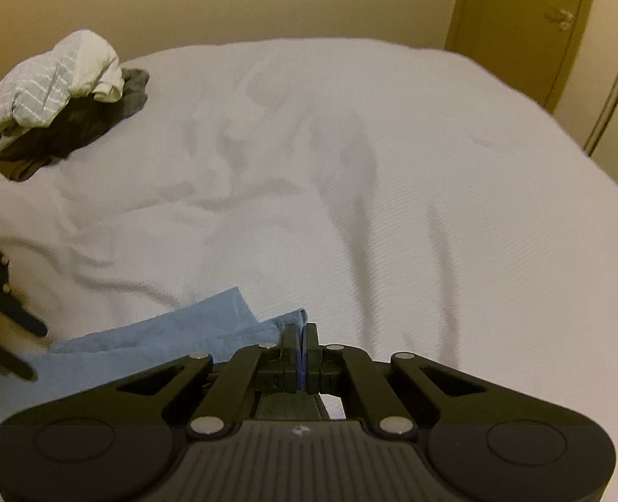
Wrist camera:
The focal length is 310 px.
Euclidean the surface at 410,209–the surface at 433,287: 85 millimeters
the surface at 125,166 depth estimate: 336 millimeters
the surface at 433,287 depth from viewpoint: 253 millimeters
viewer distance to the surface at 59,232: 270 millimeters
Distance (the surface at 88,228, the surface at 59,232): 43 millimeters
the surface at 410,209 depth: 299 millimeters
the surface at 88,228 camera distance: 274 millimeters
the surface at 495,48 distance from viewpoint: 1465 millimeters
